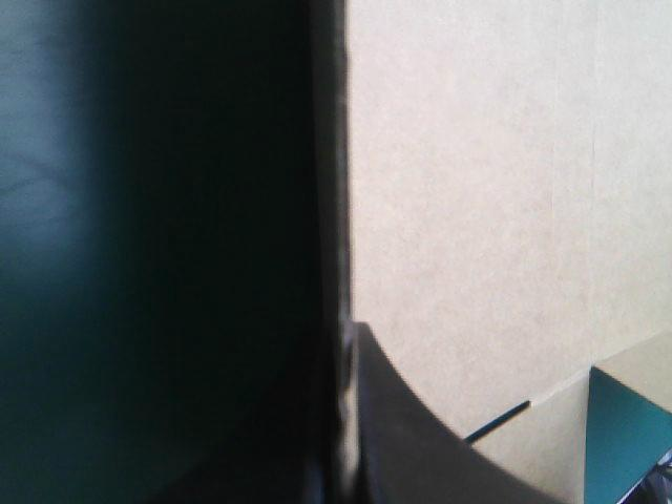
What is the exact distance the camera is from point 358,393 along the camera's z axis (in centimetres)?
8.6

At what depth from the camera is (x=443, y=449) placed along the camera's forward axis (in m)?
0.069

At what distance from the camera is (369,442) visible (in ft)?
0.235

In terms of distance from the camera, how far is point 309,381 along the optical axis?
0.089 meters

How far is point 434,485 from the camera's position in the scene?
0.060 m

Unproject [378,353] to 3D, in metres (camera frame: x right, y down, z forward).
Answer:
(0.009, 0.024, 0.100)

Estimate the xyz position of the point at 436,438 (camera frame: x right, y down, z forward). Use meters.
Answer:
(0.014, 0.029, 0.072)

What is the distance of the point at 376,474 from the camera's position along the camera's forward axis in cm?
6.3

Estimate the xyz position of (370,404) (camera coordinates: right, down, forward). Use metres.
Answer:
(0.006, 0.028, 0.082)

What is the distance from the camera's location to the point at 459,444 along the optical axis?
0.071 metres

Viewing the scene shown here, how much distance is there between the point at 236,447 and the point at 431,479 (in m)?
0.026

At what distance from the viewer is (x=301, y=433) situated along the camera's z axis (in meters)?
0.075

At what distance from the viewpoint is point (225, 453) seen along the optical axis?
0.070 metres
